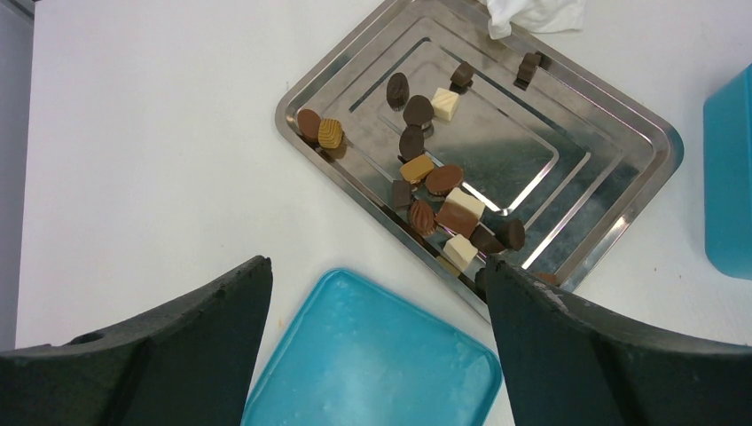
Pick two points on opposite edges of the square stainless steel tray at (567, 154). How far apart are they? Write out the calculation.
Actual size ≈ 35.1 cm
Opposite edges: (359, 25), (607, 249)
Size in the image = √((607 - 359)² + (249 - 25)²) = 334 px
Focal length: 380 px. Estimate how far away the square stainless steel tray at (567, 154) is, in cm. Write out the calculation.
Depth = focal length × actual size / size in the image = 380 × 35.1 / 334 = 39.9 cm
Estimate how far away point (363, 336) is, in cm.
35.0
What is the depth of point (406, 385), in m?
0.33
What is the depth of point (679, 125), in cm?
37.0
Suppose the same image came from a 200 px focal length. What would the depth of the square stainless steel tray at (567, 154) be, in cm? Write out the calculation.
Depth = focal length × actual size / size in the image = 200 × 35.1 / 334 = 21.0 cm
